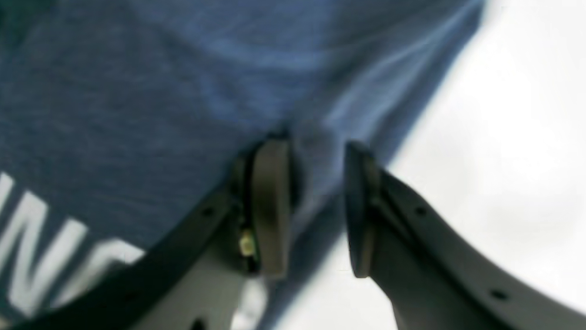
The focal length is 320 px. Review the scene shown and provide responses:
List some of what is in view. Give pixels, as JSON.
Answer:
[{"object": "t-shirt", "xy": [113, 86]}]

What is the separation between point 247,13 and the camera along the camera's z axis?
132mm

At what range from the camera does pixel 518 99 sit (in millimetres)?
142

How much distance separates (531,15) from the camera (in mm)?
144

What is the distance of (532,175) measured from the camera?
138 millimetres

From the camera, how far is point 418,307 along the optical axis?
0.071m

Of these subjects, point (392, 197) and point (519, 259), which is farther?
point (519, 259)

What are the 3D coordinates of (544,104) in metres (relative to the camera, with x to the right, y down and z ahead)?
(0.115, -0.028, 0.141)

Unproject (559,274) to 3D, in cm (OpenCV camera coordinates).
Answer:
(12.2, 5.0, 13.7)

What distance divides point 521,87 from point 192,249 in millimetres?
155

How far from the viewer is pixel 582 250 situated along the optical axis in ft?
0.449

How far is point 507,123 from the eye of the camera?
0.463 ft

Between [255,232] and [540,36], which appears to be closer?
[255,232]

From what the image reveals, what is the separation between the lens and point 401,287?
3.08 inches

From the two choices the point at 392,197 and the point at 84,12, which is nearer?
the point at 392,197

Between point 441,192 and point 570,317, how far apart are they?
99mm

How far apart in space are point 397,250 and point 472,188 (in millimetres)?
84
